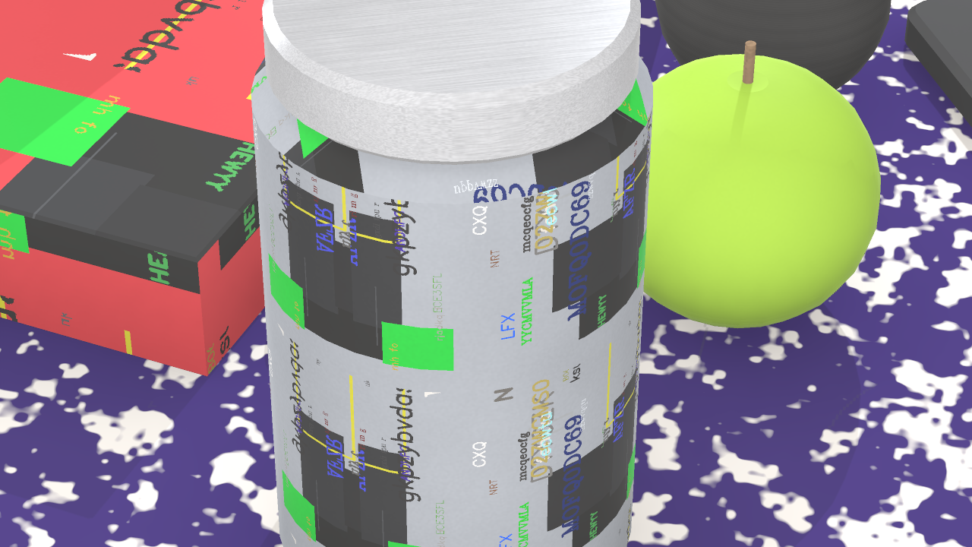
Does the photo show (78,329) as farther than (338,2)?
Yes

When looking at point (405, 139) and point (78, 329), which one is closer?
point (405, 139)

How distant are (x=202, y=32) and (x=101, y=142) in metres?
0.06

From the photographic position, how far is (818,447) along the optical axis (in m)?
0.55

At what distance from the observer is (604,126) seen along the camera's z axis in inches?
17.51

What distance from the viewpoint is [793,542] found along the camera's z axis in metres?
0.53

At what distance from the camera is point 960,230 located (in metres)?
0.62

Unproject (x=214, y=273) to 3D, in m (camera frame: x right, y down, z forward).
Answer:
(-0.063, 0.000, 0.563)

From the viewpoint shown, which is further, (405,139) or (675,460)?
(675,460)

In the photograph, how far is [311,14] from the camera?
44.5 cm

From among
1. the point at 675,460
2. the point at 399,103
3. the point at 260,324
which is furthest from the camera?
the point at 260,324

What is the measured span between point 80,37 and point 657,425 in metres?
0.19

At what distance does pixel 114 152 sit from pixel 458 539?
15.9 cm

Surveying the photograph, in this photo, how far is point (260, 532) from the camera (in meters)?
0.53

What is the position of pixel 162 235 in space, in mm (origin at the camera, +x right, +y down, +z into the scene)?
(-74, -9, 560)

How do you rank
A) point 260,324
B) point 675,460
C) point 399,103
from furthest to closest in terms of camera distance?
point 260,324, point 675,460, point 399,103

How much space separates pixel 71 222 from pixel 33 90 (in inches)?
2.36

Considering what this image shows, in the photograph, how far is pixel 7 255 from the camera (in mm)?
577

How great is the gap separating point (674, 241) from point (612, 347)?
0.294ft

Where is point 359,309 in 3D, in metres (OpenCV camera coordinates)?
(-0.023, 0.007, 0.451)

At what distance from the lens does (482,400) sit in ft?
1.51

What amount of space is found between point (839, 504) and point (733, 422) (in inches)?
1.39

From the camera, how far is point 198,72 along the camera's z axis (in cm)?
61.7
